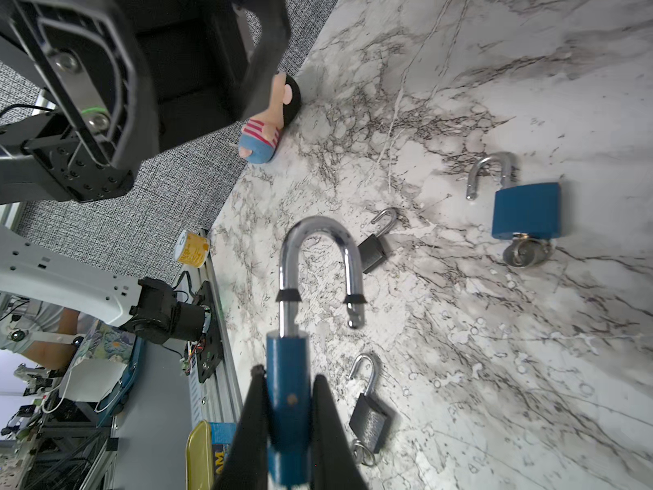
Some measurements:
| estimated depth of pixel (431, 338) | 23.6 centimetres |
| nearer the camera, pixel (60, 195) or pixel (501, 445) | Pixel (501, 445) |
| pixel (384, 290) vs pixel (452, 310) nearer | Pixel (452, 310) |
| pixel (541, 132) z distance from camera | 23.1 centimetres |
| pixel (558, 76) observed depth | 23.6 centimetres |
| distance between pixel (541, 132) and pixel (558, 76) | 4.7 centimetres |
